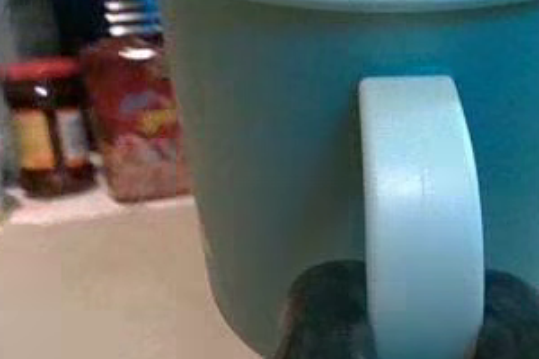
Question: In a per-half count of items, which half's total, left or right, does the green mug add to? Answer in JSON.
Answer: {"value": "right"}

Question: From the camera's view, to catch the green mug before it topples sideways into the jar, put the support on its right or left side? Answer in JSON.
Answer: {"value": "left"}

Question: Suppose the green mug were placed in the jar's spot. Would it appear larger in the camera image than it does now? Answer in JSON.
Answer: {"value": "no"}

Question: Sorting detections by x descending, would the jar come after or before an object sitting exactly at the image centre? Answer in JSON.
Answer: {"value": "after"}

